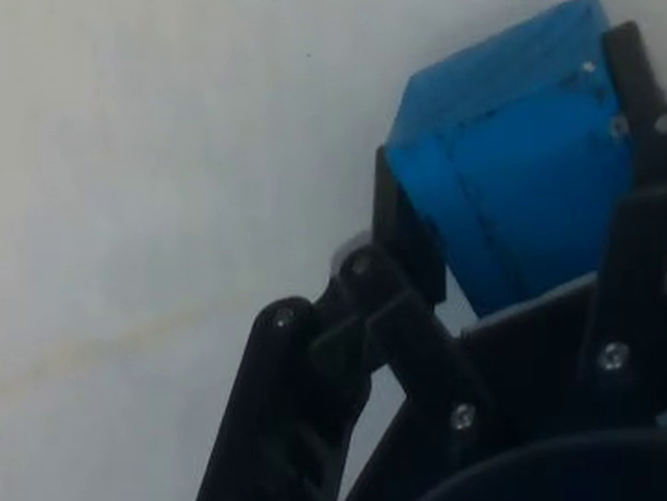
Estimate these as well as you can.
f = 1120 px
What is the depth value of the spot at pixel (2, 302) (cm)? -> 40 cm
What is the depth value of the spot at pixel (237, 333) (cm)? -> 39 cm
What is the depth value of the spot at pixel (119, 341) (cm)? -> 40 cm
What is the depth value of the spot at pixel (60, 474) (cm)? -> 44 cm
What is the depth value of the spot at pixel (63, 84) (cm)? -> 35 cm
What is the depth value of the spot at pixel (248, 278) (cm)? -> 37 cm
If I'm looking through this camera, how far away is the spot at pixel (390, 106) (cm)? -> 33 cm
